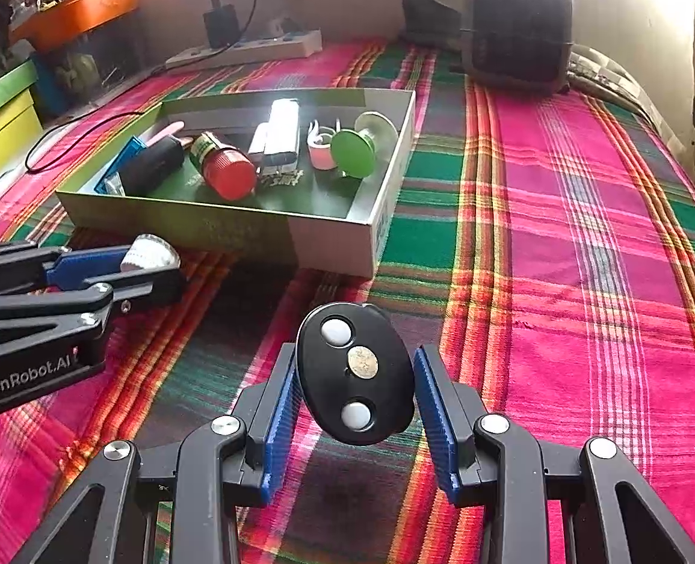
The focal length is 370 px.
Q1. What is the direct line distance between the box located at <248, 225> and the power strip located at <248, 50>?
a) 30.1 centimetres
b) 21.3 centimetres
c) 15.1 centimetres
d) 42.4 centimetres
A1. d

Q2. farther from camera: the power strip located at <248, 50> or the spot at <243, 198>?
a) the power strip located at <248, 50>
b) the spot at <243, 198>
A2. a

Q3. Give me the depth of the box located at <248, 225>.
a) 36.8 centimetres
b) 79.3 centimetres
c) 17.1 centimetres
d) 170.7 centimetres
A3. c

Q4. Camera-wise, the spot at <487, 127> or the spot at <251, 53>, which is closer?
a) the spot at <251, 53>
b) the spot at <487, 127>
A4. b

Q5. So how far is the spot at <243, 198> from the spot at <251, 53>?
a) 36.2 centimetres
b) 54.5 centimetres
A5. a

